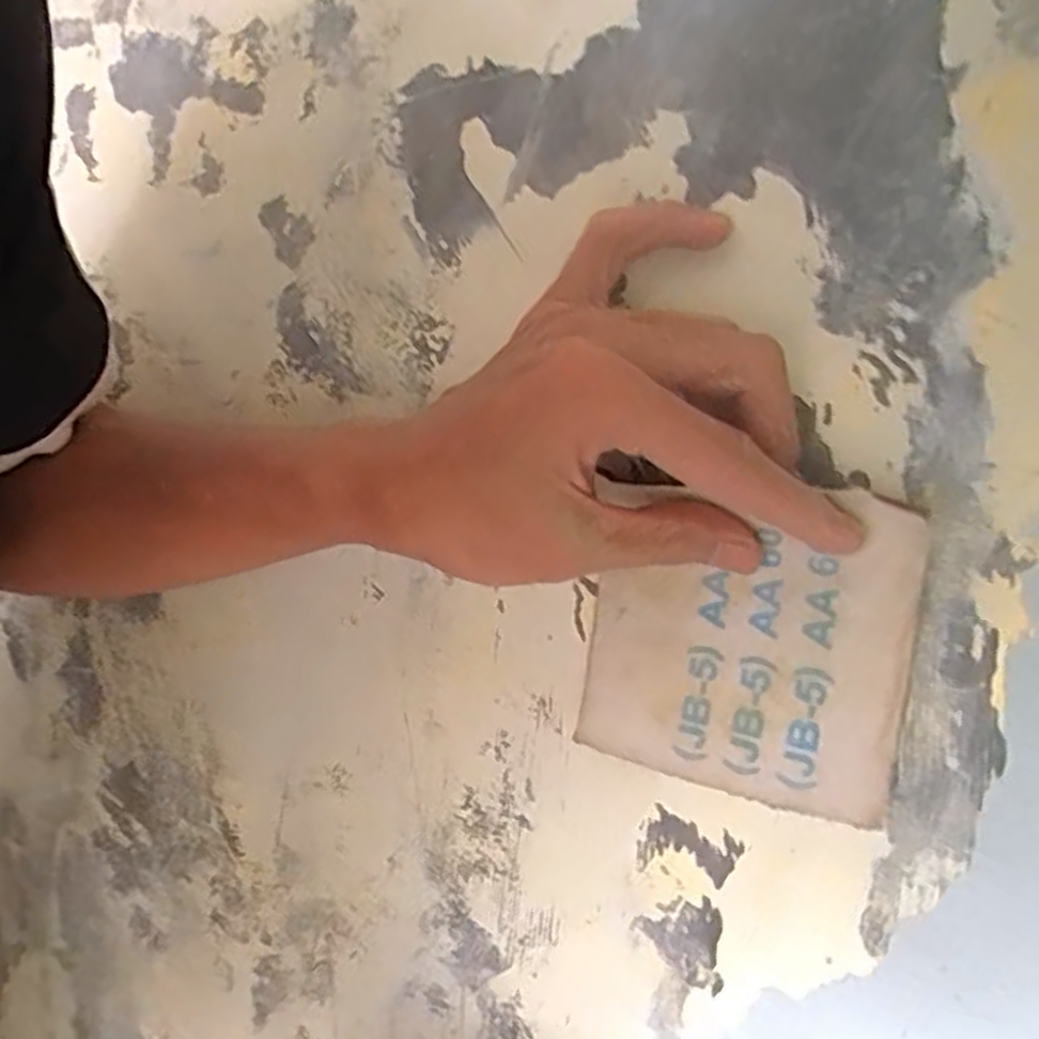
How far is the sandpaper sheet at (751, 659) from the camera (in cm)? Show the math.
Edges: (845, 489), (790, 811)
Real size ≈ 10.2 cm
Apparent size = sqrt((845 - 790)^2 + (811 - 489)^2) = 327 px
Focal length ≈ 780 px
Depth = focal length * real size / apparent size = 780 * 10.2 / 327 = 24.3 cm
